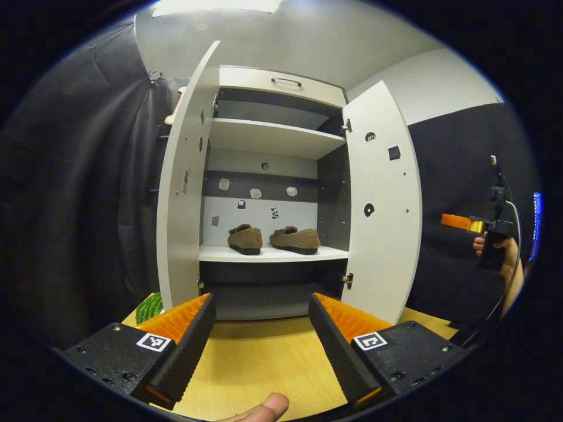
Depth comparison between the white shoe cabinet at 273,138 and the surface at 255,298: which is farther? The white shoe cabinet at 273,138.
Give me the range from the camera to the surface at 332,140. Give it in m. 0.637 m.
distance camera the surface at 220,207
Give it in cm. 75.0 cm.
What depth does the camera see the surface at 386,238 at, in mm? 430 mm.
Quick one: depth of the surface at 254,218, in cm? 79.4 cm.
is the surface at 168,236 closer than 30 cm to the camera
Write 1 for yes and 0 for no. 1
